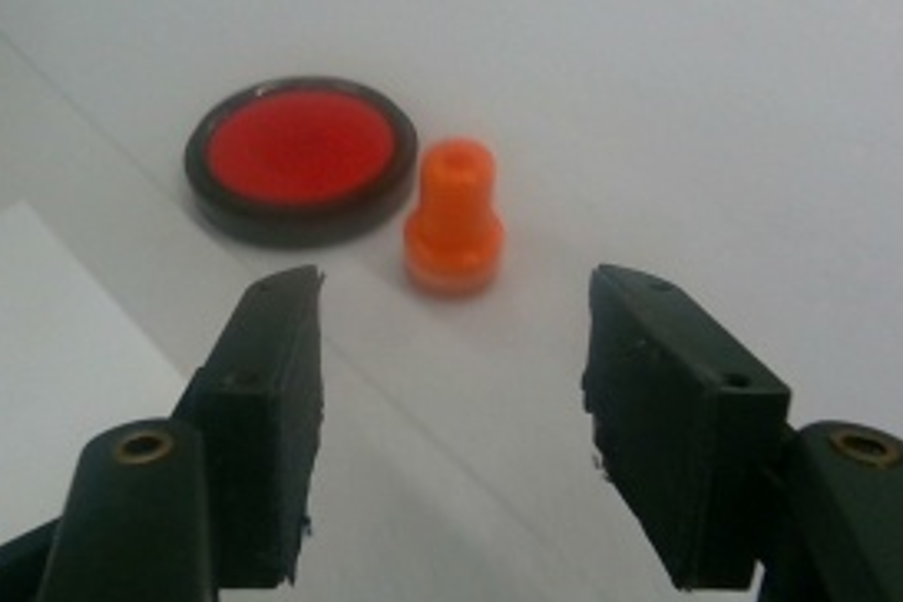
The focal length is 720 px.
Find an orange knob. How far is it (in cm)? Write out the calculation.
Pixel: (454, 233)
Edge pixels: (453, 140), (453, 292)
Span in pixels = 292 - 140 = 152 px
Real span: about 3.9 cm
Distance = focal length * real span / span in pixels = 720 * 3.9 / 152 = 18.5 cm
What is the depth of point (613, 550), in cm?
14.3
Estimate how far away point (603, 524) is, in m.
0.15
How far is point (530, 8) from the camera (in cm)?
29.2
